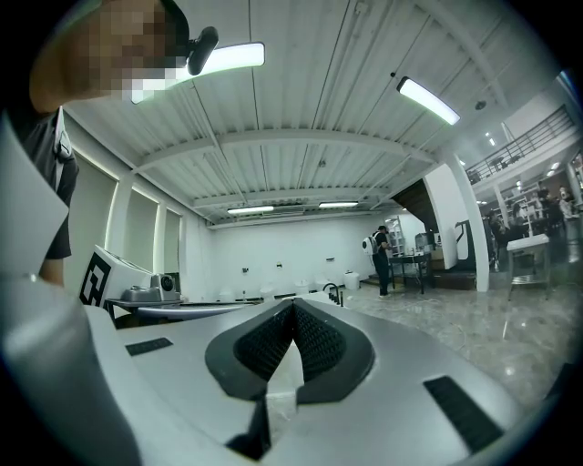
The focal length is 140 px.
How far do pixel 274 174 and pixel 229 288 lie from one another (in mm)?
3650

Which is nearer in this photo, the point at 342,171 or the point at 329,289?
the point at 342,171

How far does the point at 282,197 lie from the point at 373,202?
309.4 centimetres

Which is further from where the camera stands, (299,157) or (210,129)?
(299,157)

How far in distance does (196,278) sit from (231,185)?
103.98 inches

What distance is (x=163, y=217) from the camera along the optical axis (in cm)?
217.8

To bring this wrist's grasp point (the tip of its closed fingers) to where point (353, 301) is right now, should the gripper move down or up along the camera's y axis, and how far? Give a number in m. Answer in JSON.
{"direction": "down", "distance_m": 1.614}

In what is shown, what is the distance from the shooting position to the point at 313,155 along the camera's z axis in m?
2.181

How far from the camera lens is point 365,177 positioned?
2990mm

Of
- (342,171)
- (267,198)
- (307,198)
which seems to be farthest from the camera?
(307,198)

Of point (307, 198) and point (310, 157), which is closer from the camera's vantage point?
point (310, 157)

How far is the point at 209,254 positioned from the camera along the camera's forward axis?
4006 millimetres

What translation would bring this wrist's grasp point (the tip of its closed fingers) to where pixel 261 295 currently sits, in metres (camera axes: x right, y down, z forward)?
(-0.834, 1.745, 3.565)

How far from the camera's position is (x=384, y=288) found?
2.779 metres

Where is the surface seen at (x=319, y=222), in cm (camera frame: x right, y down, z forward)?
(96.6, -33.6, 472.7)

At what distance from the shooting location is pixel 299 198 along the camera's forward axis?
3.874 metres

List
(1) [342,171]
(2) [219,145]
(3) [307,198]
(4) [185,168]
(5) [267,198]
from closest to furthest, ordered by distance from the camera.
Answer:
(2) [219,145], (4) [185,168], (1) [342,171], (5) [267,198], (3) [307,198]

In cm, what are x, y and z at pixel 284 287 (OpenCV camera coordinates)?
(-22.0, 177.4, 425.8)

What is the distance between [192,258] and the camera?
10.373 feet

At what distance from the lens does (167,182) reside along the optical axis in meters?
2.027

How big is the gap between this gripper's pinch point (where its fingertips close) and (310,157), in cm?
255.7

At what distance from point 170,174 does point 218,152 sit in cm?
129.2

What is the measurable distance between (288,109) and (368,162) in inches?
76.83

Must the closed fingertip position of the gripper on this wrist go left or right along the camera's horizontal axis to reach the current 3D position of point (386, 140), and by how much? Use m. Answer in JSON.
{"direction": "right", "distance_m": 1.598}

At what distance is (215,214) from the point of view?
3928 millimetres

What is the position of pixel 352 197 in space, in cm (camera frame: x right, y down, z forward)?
(185.9, -105.3, 396.9)

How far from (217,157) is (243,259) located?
3.185 metres
